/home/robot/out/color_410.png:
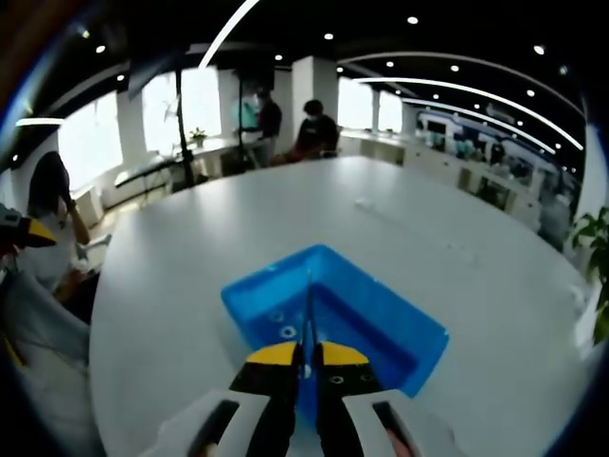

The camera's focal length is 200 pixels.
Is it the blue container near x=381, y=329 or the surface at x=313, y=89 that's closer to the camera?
the blue container near x=381, y=329
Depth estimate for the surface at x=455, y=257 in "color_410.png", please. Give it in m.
0.29 m
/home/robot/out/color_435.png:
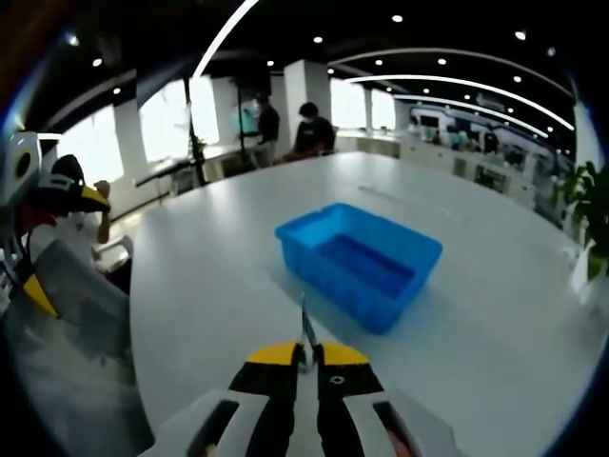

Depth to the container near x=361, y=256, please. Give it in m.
0.27 m
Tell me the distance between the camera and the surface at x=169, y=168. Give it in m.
0.64 m
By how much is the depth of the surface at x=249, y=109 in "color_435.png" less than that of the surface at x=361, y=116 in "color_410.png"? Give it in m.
3.10 m
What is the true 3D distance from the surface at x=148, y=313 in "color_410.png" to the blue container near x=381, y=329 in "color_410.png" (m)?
0.28 m
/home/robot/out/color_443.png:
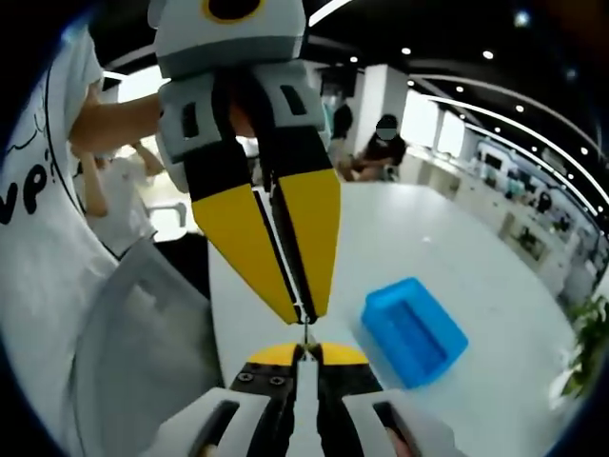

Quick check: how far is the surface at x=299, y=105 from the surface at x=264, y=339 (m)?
0.29 m
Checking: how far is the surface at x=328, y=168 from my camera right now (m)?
0.08 m
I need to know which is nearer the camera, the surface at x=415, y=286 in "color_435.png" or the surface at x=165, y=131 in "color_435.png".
the surface at x=415, y=286 in "color_435.png"
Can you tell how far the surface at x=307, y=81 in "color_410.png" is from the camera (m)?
2.88 m
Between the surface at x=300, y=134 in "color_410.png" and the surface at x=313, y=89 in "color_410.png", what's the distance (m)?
1.84 m
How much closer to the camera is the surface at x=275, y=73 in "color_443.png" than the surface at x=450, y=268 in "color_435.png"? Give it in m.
0.17 m
